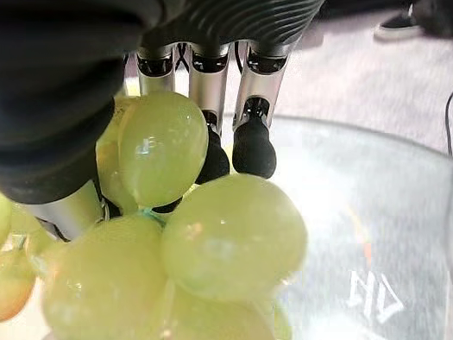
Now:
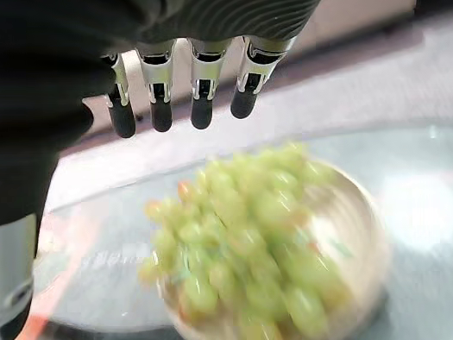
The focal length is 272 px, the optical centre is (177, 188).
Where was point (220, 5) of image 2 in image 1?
on the gripper
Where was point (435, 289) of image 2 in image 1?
[292, 288]
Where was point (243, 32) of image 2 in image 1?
on the gripper
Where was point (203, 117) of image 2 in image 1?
moved
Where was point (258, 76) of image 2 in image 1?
on the gripper
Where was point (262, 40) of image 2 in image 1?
on the gripper
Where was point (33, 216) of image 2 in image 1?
on the gripper
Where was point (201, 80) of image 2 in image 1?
on the gripper
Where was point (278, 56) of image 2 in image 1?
on the gripper
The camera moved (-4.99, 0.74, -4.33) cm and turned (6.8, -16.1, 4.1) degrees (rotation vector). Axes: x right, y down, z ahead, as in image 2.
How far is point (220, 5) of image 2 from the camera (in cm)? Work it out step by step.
Match in image 1: it moves with the camera, so can't triangulate
Depth ≈ 7.2 cm
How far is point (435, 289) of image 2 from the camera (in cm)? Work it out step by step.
Match in image 1: (292, 288)
Lens distortion: small
Corrected for the turn = (292, 288) rotated by (-6.8, 16.1, -4.1) degrees = (419, 337)
Parallax in y = 337 − 289 = 48 px
Pixels from centre = 337 − 188 = 149 px
Depth = (focal length × move down − pixels from centre × move ahead) / parallax = (272 × 0.74 − 149 × (-4.33)) / 48 = (201.28 − (-645.17)) / 48 = 846.45 / 48 = 17.6 cm
